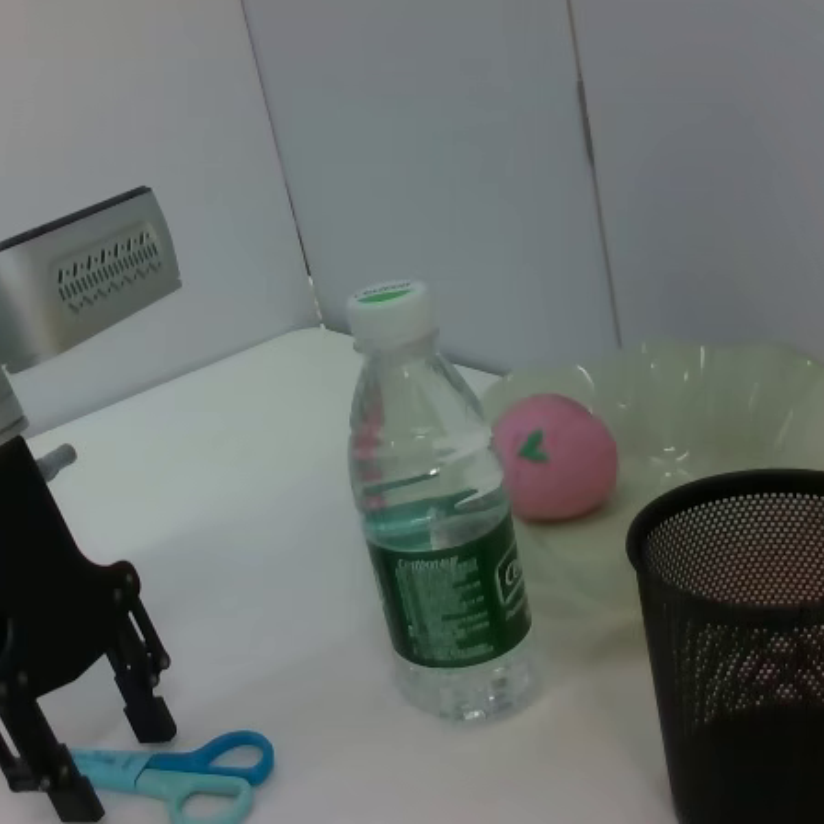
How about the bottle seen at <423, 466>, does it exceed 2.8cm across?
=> Yes.
